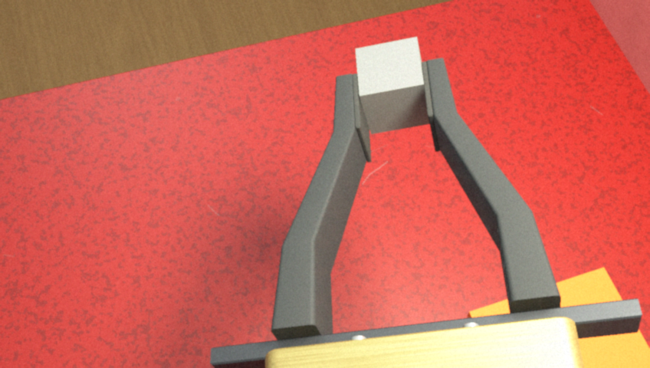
In the real scene, the block at pixel column 392, row 85 and the spot at pixel column 614, row 61 are separated by 0.284m, point to point.
The actual distance between the spot at pixel column 471, row 311 and the spot at pixel column 587, row 47 is close to 0.212m.
Comparing how far the spot at pixel column 587, row 47 and the block at pixel column 392, row 85 are from the camera, the farther is the spot at pixel column 587, row 47.
The depth of the spot at pixel column 461, row 366 is 0.225m.
The camera sees the spot at pixel column 471, row 311 at a depth of 0.419m.
